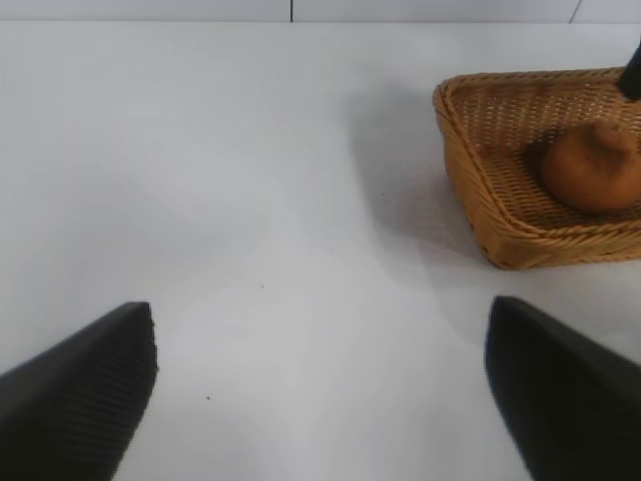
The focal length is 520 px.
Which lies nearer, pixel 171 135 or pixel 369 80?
pixel 171 135

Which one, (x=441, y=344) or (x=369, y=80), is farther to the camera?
(x=369, y=80)

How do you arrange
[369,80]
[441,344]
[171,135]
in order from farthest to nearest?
[369,80] > [171,135] > [441,344]

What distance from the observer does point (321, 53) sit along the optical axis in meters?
0.642

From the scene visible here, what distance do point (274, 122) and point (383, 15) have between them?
9.96 inches

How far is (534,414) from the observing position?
10.2 centimetres

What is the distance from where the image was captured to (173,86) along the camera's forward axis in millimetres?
580

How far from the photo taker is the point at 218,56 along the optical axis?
0.622 metres

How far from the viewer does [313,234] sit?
1.515 feet

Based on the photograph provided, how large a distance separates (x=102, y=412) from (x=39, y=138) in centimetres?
49.7

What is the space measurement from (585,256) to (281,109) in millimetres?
335

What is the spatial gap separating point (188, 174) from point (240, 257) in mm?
111

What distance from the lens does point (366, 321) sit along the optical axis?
41.1cm

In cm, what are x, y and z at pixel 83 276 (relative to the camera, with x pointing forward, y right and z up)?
(41.9, -19.6, -4.0)

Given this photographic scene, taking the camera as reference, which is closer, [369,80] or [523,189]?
[523,189]

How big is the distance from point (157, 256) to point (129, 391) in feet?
1.126

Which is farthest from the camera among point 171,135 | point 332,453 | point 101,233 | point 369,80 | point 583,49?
point 583,49

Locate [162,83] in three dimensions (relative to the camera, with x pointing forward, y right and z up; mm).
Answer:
(583, -184, 160)

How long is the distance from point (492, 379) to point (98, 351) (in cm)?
8.6

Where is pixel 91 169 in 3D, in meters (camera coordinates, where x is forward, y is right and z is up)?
(0.493, -0.222, 0.054)

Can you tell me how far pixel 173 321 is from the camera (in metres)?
0.400

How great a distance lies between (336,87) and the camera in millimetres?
601

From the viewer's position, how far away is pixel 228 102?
571 millimetres
